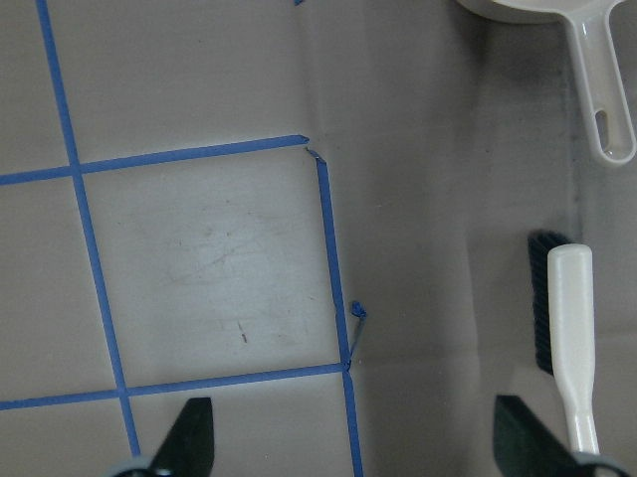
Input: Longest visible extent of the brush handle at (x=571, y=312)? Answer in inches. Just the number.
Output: 7.9
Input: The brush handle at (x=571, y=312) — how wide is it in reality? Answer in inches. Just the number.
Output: 1.5
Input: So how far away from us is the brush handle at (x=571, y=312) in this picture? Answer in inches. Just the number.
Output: 16.4
